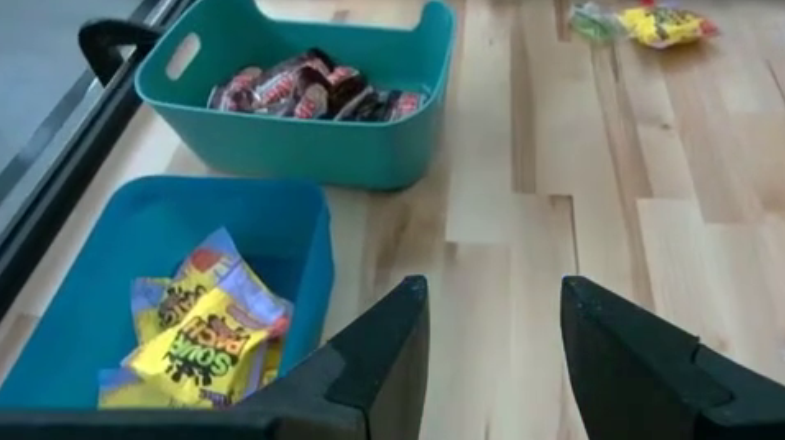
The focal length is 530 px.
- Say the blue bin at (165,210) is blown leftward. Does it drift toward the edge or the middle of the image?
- the edge
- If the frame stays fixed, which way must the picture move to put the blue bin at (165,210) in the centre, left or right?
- right
